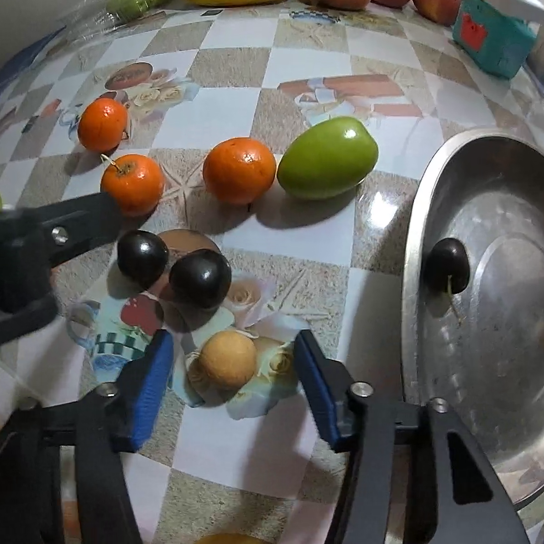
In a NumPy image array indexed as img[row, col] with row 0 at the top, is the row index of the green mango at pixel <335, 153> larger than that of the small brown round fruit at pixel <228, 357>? no
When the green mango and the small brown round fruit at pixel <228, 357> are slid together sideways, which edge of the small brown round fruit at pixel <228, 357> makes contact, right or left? right
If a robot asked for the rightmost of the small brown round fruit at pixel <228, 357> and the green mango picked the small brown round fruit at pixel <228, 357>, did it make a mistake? yes
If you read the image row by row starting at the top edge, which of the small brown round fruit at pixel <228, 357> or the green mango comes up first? the green mango
